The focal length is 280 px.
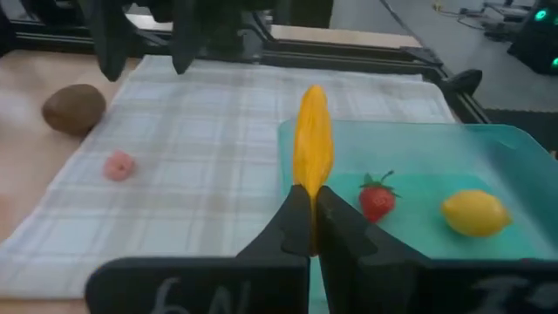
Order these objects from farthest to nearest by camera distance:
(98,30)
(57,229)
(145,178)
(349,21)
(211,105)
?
(349,21) → (211,105) → (145,178) → (57,229) → (98,30)

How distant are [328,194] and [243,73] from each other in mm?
388

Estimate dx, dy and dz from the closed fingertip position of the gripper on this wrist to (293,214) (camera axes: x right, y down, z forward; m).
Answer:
(-0.006, -0.002, -0.031)

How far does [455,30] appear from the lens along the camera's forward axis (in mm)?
3094

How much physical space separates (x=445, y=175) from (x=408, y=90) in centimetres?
17.6

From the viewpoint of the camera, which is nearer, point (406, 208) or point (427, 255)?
point (427, 255)

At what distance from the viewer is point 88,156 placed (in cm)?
30.4

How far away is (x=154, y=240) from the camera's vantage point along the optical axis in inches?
9.61

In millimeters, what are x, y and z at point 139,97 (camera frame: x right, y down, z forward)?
(-189, -80, 386)

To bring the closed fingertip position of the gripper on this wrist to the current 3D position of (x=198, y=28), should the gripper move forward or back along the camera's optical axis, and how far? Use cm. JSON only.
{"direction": "forward", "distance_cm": 6.4}

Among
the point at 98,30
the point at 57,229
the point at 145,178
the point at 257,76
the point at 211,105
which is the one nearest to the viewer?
the point at 98,30

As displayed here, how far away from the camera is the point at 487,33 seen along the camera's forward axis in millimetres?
3070

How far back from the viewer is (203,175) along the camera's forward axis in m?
0.299

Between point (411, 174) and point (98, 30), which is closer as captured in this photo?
point (98, 30)

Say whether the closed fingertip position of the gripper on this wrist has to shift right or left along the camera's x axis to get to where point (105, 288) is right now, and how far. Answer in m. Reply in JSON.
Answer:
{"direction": "left", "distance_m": 0.032}

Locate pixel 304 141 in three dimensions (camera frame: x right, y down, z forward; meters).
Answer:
(0.010, -0.005, 0.108)

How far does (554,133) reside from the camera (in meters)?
1.873

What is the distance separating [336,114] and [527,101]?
2.556 meters

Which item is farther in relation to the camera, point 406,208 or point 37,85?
point 37,85

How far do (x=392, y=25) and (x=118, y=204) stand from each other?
3436 mm

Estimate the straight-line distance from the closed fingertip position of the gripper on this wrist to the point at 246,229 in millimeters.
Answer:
162

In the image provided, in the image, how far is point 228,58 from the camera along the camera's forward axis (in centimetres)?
46.0

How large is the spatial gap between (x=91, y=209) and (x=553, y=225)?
1.405 ft

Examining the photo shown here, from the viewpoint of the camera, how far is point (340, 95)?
42.9 cm

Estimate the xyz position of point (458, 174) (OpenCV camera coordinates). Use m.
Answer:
(0.210, 0.023, 0.326)

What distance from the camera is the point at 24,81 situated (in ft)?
1.308

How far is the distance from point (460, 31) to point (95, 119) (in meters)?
3.780
